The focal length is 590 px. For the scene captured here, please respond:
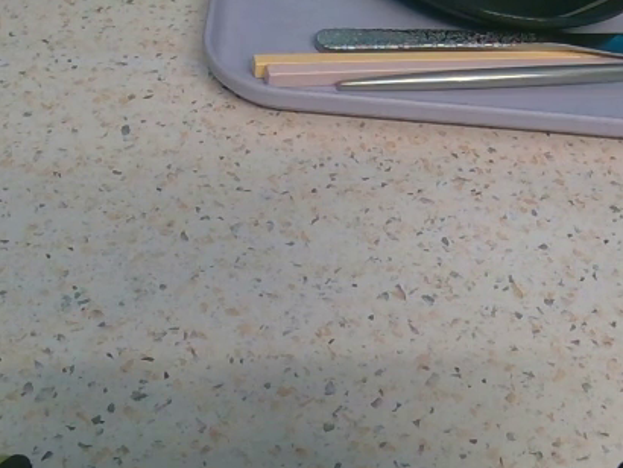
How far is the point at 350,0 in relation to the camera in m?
0.291

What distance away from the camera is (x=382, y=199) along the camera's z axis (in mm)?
219

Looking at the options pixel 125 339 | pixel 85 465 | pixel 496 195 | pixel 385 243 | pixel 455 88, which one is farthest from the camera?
pixel 455 88

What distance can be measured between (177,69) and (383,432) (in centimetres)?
17.5

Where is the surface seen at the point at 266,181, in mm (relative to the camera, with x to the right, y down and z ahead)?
(-16, -19, 219)

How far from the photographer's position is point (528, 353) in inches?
7.17

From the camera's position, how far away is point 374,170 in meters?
0.228

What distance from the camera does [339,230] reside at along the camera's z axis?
20.7 cm

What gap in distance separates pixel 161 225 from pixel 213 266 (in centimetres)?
2.5

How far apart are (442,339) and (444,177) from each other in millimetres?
73

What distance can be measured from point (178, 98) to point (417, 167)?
100mm

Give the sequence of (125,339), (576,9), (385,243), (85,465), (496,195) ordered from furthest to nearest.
(576,9), (496,195), (385,243), (125,339), (85,465)

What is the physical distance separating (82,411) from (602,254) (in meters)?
0.180

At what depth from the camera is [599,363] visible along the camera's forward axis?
182mm

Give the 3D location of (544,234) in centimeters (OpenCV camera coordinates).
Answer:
(8.5, 0.0, 21.5)

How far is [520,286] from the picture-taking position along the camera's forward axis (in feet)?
0.653

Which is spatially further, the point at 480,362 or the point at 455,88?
the point at 455,88

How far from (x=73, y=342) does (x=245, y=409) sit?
0.178 ft

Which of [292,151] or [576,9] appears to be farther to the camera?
[576,9]

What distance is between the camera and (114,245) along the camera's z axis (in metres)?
0.194

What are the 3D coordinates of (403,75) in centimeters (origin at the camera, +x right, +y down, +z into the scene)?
(3.9, -6.7, 25.5)

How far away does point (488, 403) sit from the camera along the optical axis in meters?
0.170

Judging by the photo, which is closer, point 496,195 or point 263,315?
point 263,315
